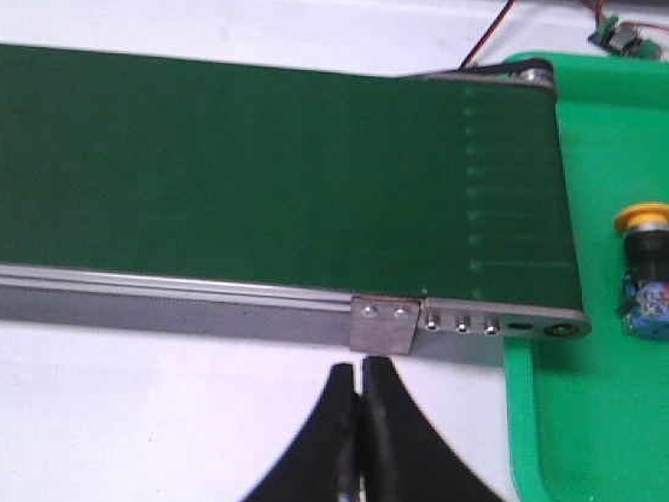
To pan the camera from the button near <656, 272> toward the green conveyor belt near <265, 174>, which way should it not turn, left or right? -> Right
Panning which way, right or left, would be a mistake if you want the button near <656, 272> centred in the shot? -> Left
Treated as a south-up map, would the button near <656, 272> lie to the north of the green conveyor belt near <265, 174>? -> Yes
